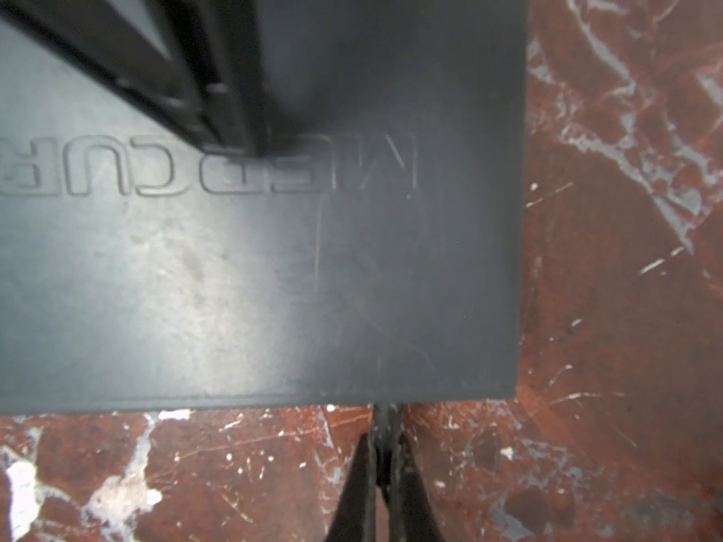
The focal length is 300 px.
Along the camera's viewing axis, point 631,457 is 99 mm out.
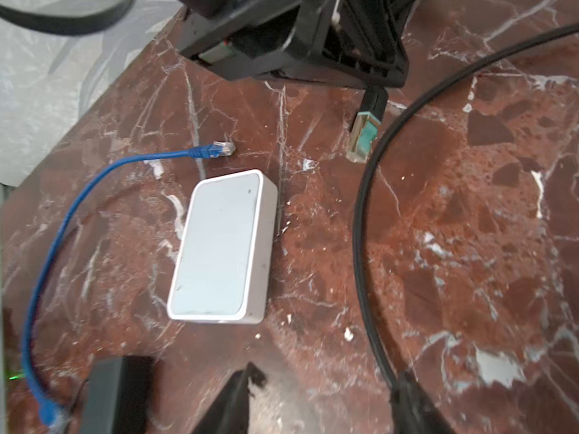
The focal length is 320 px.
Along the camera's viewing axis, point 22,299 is 388 mm out.
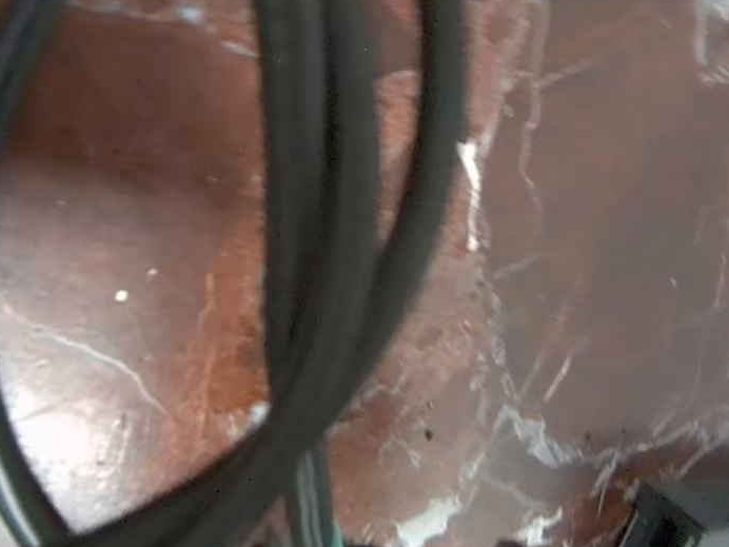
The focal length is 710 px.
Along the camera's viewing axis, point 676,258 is 214 mm out.
